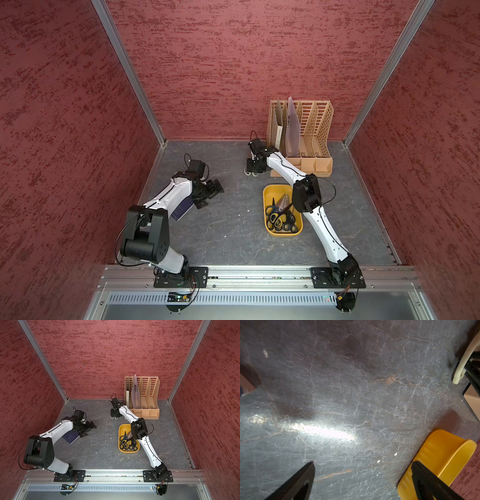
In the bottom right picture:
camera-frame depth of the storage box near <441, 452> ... 23cm
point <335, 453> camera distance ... 16cm
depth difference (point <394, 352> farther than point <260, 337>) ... 5cm
